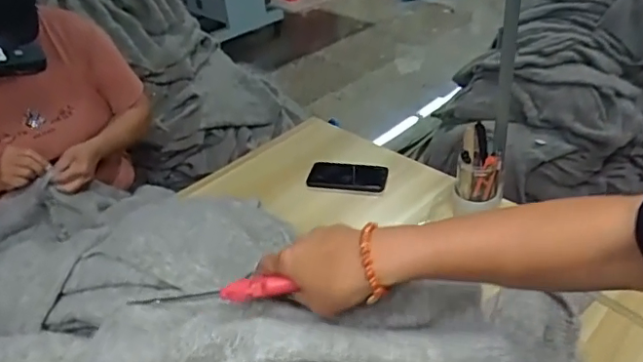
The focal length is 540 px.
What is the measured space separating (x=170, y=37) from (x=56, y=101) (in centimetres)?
50.3

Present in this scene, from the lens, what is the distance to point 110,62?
1.15 meters

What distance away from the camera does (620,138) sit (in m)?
1.72

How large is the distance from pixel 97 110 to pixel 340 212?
0.55 metres

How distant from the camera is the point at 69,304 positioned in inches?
29.91

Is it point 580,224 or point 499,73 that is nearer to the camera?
point 580,224

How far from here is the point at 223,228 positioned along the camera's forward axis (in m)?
0.81

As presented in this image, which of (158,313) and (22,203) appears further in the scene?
(22,203)

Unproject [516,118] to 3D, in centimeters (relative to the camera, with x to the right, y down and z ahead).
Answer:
(65.7, -21.0, 179.7)

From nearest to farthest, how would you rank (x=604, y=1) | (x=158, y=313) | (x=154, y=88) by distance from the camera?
1. (x=158, y=313)
2. (x=154, y=88)
3. (x=604, y=1)

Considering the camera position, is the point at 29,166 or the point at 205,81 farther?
the point at 205,81

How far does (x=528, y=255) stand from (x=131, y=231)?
1.834 feet

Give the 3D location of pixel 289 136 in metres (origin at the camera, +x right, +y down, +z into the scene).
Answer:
(-0.067, -0.095, 1.162)

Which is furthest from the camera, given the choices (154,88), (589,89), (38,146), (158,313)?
(589,89)

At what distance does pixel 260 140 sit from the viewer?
170.8 centimetres

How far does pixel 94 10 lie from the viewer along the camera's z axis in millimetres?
1456

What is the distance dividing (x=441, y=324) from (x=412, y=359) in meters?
0.07

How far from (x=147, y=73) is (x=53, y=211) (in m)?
0.55

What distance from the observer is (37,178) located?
1026mm

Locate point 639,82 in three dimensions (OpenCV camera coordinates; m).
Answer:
(1.183, -0.366, 1.964)

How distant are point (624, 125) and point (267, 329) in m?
1.66

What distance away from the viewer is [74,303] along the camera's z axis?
0.76 meters

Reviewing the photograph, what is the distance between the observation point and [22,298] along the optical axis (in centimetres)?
75.1
